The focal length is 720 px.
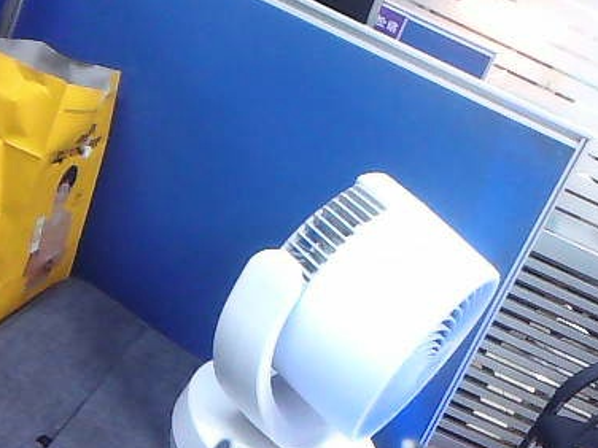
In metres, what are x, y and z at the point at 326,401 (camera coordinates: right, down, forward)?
(0.023, 0.139, 0.584)

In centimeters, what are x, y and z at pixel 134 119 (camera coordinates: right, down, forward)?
(-16.6, -10.7, 75.6)

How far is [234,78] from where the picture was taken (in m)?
0.723

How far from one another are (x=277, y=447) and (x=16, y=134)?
346mm

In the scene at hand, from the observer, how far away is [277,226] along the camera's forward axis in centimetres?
75.2

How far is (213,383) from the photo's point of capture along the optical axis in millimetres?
683

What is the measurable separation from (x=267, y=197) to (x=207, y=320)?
0.150 m

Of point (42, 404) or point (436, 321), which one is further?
point (42, 404)

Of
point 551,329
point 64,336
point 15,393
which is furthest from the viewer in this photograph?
point 551,329

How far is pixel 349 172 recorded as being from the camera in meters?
0.723

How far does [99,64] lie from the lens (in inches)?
29.47

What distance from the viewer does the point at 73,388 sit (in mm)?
657

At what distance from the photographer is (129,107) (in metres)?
0.753

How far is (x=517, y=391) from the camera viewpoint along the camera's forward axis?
189.4 centimetres

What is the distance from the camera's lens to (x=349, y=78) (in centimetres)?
70.0

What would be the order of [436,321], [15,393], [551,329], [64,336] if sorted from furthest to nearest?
[551,329]
[64,336]
[15,393]
[436,321]

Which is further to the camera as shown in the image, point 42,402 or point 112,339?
point 112,339

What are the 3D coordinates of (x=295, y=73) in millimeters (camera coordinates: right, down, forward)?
(-5, -148, 710)

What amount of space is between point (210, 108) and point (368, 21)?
188 mm

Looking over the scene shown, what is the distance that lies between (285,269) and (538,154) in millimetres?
289

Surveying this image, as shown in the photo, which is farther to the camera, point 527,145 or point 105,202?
point 105,202

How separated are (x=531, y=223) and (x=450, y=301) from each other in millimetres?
201

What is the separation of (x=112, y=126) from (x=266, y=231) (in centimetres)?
19.0
